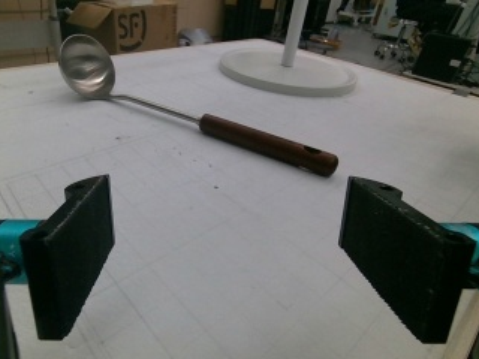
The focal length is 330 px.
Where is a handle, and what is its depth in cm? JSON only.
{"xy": [292, 153], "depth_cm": 27.1}
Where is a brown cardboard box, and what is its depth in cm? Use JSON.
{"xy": [133, 29], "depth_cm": 176.4}
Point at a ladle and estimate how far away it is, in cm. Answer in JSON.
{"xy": [87, 68], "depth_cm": 35.7}
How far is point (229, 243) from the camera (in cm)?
19.7
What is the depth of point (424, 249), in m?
0.069
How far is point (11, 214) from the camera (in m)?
0.202
